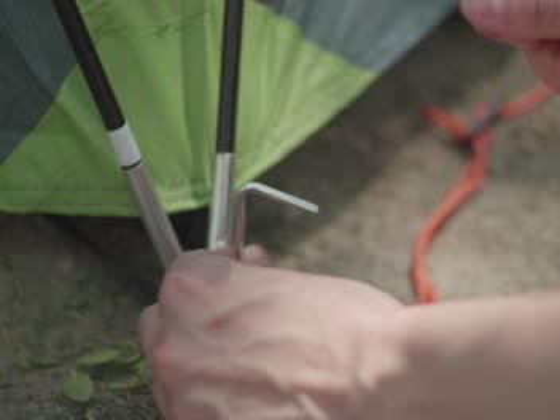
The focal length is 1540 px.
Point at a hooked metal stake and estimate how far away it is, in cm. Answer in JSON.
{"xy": [264, 194], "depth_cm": 68.9}
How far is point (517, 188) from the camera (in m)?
0.93
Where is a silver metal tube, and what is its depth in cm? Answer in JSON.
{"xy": [153, 213], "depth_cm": 72.0}
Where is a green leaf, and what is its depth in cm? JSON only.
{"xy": [99, 358], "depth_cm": 73.8}
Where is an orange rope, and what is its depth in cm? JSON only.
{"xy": [465, 177], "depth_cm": 93.1}
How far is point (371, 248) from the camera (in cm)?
87.4
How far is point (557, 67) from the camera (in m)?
0.75
